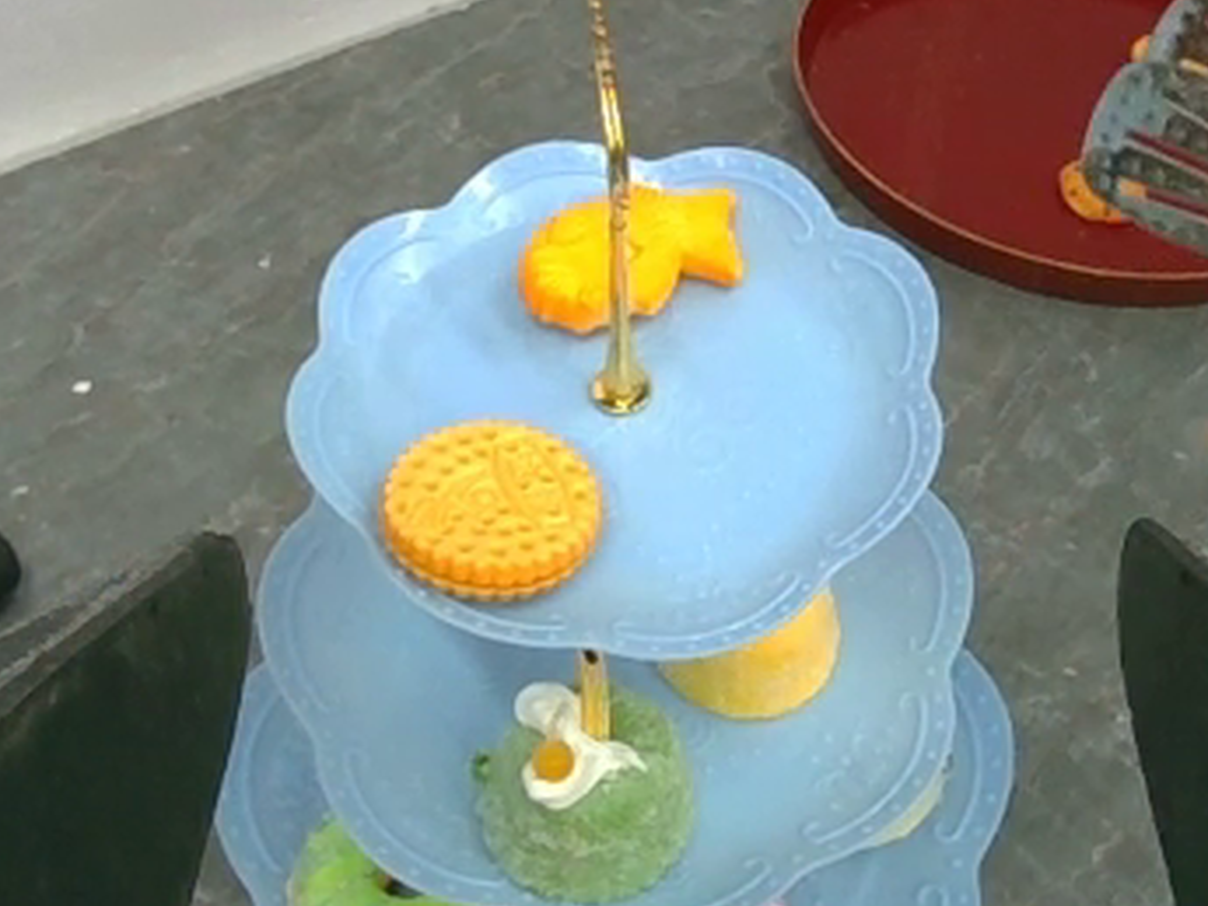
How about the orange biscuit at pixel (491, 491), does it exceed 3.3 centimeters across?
yes
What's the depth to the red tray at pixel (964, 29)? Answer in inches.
Roughly 32.3 inches from the viewpoint.
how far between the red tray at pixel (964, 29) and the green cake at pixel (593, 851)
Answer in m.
Estimated: 0.570 meters.
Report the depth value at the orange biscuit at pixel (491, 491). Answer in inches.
13.0 inches.
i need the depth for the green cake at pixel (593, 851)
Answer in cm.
37.2 centimeters, roughly.
